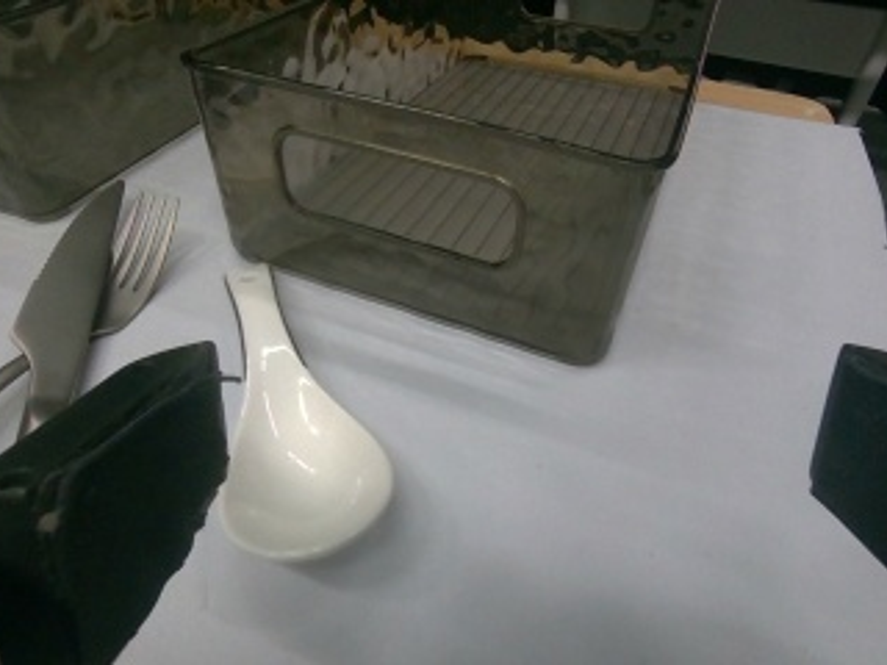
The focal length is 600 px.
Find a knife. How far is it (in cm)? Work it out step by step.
Position in the image: (59, 311)
Edge pixels: (27, 296), (93, 315)
Size in pixels = √((93 − 27)² + (315 − 296)²) = 69 px
Physical size ≈ 2.2 cm
Depth = focal length × physical size / size in pixels = 600 × 2.2 / 69 = 19.1 cm
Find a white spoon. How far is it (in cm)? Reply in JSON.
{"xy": [309, 486], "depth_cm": 15.6}
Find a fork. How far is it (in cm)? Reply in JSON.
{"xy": [148, 225], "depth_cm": 24.5}
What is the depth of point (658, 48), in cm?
37.4
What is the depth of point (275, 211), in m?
0.213
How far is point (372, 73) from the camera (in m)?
0.304
